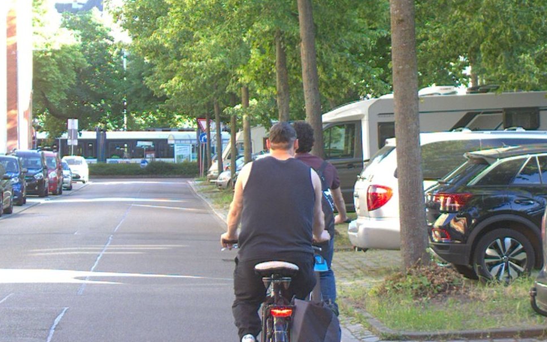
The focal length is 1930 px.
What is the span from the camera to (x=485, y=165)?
2173cm

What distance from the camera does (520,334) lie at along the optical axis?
15.5 m

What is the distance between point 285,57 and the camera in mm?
46225

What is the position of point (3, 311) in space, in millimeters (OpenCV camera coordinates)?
(-2508, 1297, 17850)

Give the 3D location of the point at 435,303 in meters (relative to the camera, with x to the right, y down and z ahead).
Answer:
(1.49, 1.21, 17.88)

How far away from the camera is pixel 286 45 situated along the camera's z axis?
152 feet

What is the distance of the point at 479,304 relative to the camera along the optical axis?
1762cm

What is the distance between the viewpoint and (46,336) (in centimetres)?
1551

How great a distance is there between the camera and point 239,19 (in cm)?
4273

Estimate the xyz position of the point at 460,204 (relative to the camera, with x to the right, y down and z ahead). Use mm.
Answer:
(2051, 358, 21383)

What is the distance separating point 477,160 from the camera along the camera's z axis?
22297 millimetres

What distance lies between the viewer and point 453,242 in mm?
21549
